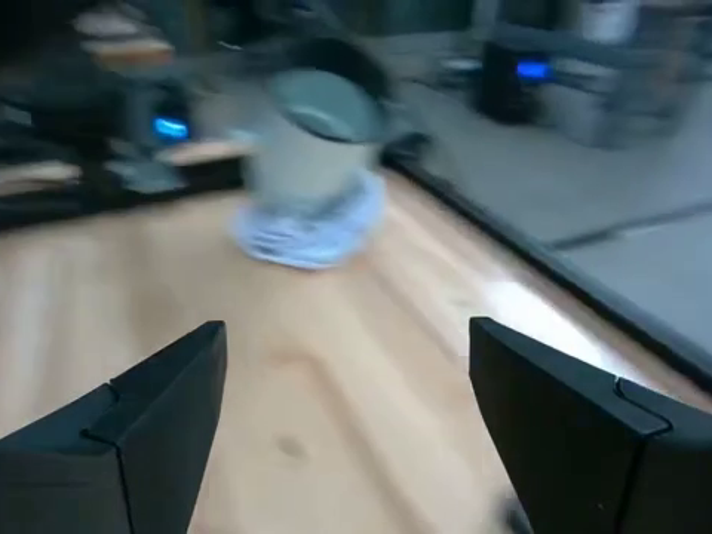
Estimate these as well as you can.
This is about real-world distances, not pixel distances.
The spot at column 14, row 378 and the spot at column 255, row 488 sit about 0.204 meters from each other.
The spot at column 640, row 31 appears at a camera distance of 3.026 meters.
Between the spot at column 539, row 137 and the spot at column 470, row 270, the one that comes first in depth is the spot at column 470, row 270.
From where the picture was taken, the spot at column 546, row 155 is about 3.067 meters away.
The distance from the camera to the spot at column 14, row 378 is 0.331 meters.
Between the spot at column 255, row 488 and the spot at column 137, row 292, the one lying at greater depth is the spot at column 137, row 292.
A straight line from the spot at column 539, row 137 to the spot at column 470, row 270 would be 3.166 meters long.
